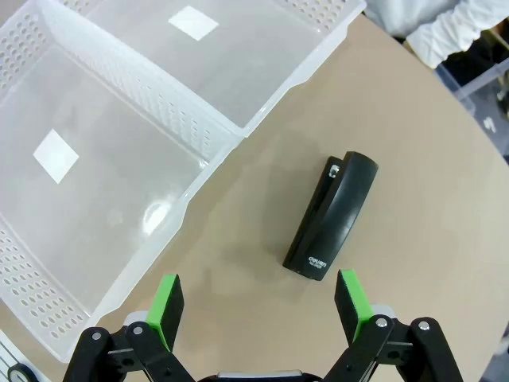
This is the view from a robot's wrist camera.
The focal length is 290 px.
The camera depth at the black stapler is 22.8 centimetres.
Physically, the black stapler is about 11.2 centimetres in length.
A string stretched from the black stapler @ (333, 216) to the basket @ (200, 179) would measure 11.0 centimetres.
